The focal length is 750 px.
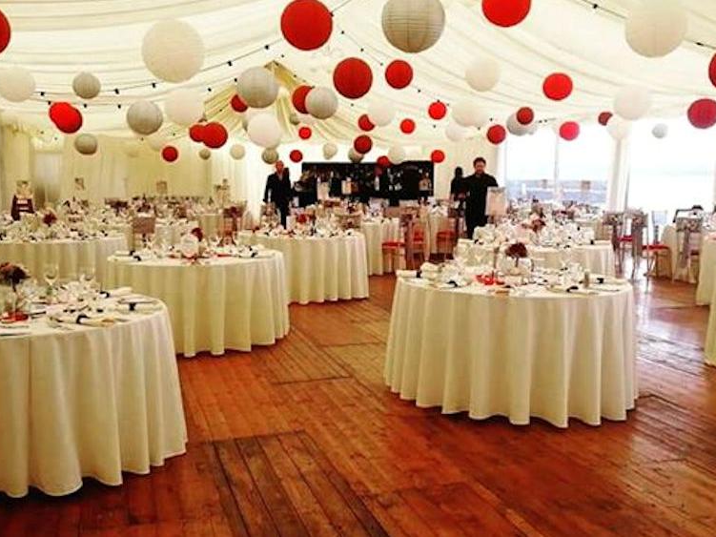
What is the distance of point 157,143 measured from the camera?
16866mm

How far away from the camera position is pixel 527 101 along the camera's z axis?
11.5 meters

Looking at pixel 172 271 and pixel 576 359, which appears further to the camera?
pixel 172 271

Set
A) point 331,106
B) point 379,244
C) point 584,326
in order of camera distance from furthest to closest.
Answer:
point 379,244
point 331,106
point 584,326

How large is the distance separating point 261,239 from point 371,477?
231 inches

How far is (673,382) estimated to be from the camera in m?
5.89

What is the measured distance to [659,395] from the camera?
5.52 metres

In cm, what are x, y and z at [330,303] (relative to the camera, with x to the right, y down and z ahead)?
(-34, 43, 919)

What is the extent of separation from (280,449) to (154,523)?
1045 mm

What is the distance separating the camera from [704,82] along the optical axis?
9.50 m

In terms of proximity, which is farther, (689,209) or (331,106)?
(689,209)

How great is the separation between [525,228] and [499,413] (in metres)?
3.89

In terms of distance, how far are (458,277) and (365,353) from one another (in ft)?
5.50

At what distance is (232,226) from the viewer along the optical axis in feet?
43.8

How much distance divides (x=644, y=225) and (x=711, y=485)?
8.13 meters

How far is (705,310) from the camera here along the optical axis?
9.12 m

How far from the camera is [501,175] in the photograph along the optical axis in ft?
60.5

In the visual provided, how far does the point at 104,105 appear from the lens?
12.0 m

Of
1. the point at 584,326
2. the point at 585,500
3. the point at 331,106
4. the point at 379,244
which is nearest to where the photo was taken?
the point at 585,500

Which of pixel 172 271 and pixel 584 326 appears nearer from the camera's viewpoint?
pixel 584 326

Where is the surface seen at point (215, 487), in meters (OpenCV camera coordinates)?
(-0.72, 1.11, 3.77)

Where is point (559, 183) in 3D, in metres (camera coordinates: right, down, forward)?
(4.66, -1.97, 17.37)

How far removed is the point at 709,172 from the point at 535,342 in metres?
35.3
